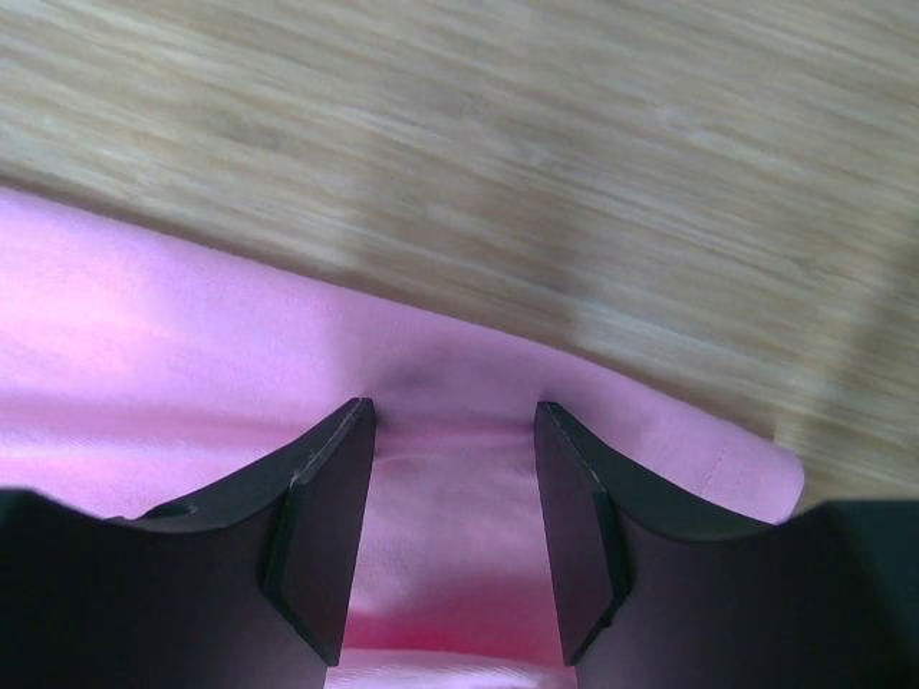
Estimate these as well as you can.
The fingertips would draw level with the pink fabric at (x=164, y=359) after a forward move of 0.009 meters.
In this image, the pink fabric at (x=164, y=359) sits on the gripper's left.
